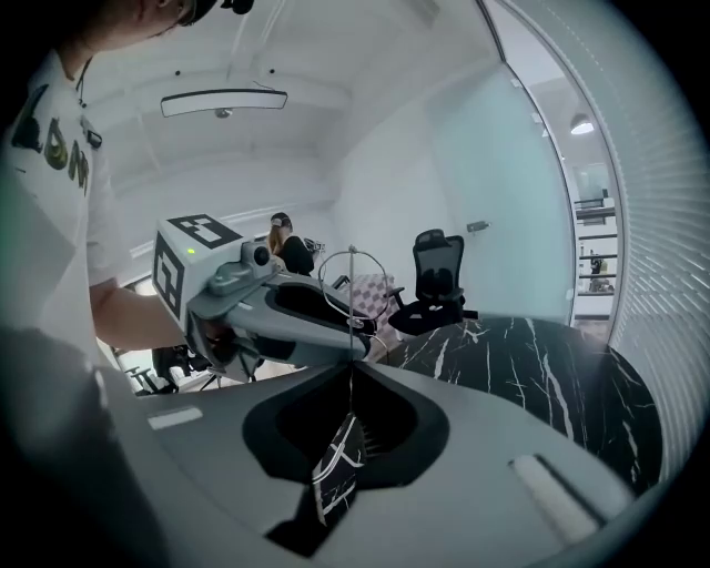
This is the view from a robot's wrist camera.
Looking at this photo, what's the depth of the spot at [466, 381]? 35.3 cm
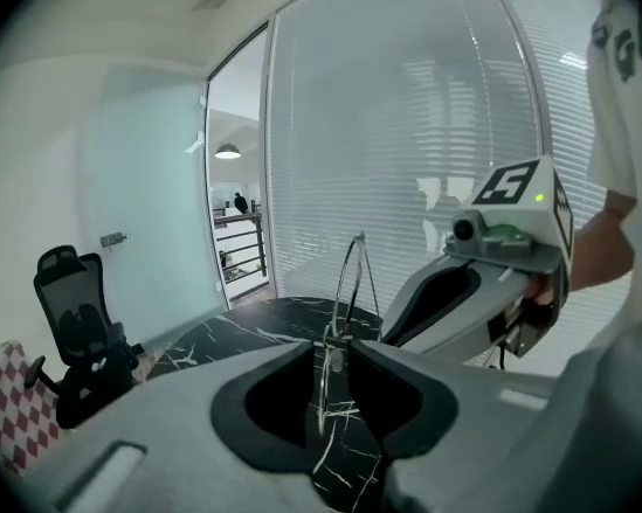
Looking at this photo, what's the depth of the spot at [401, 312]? 11.8 cm
